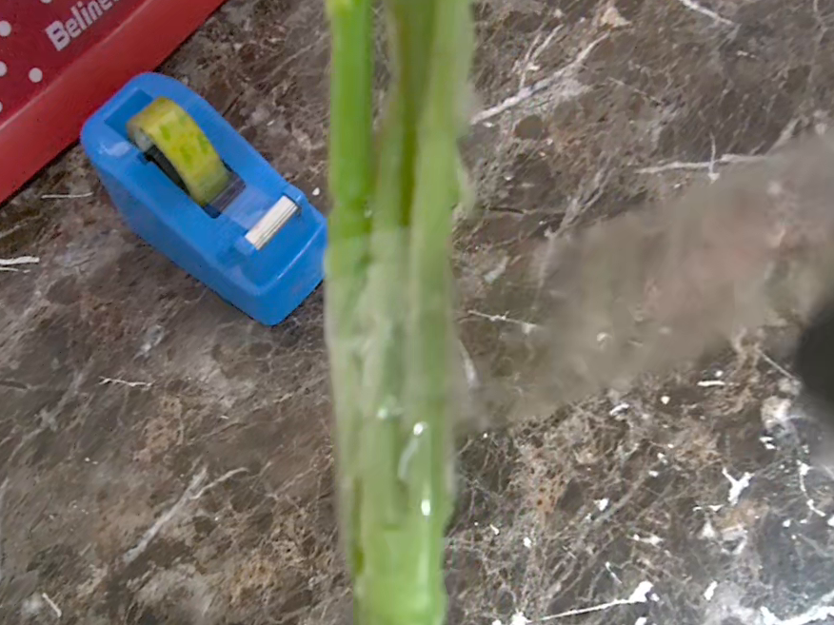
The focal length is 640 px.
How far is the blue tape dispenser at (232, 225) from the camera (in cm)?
28.2
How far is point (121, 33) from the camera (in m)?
0.327
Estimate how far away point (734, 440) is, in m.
0.263
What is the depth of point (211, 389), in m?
0.292
